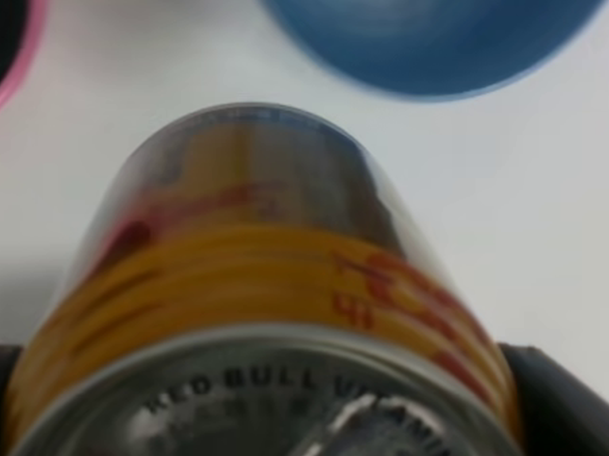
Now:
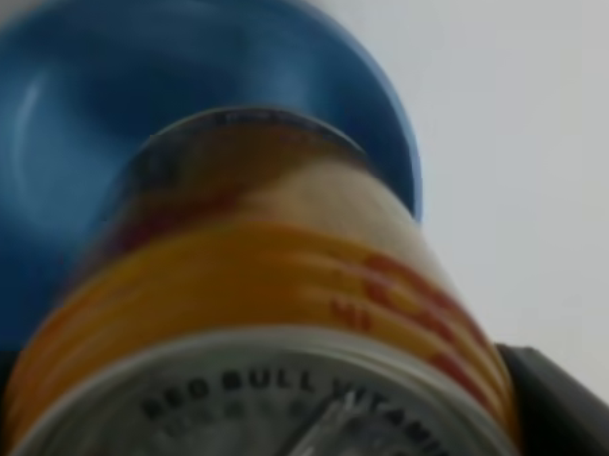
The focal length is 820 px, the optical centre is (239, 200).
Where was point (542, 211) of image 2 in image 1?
out of view
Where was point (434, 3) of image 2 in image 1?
out of view
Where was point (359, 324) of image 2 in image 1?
on the gripper
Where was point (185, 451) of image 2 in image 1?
moved
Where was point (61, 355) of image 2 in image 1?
on the gripper
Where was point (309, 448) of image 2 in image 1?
moved
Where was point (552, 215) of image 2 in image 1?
out of view
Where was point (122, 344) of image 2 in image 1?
on the gripper
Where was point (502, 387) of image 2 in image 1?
on the gripper
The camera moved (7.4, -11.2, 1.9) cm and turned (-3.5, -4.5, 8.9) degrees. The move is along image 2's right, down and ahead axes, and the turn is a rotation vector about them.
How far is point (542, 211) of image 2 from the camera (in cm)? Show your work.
Same point in image 1: out of view, so can't triangulate
Depth by eye ≈ 26.0 cm
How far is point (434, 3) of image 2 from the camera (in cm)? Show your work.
Same point in image 1: out of view, so can't triangulate
Depth by eye ≈ 23.8 cm
